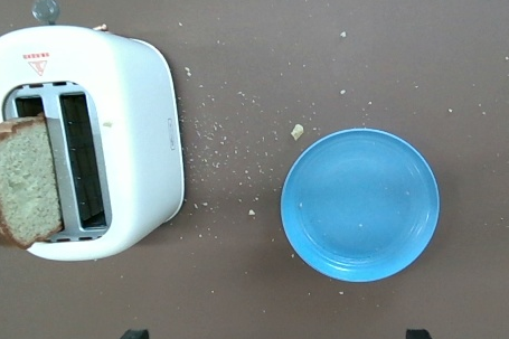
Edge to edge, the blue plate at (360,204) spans 20 centimetres.
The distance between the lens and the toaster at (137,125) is 41 centimetres.
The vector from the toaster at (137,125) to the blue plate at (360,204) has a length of 29 centimetres.
